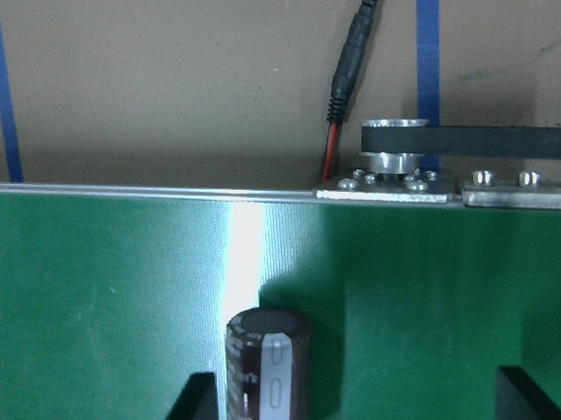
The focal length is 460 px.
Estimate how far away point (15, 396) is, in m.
0.217
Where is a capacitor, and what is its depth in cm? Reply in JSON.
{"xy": [269, 340], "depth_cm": 15.1}
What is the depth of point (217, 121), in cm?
23.8
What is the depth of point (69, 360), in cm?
20.5
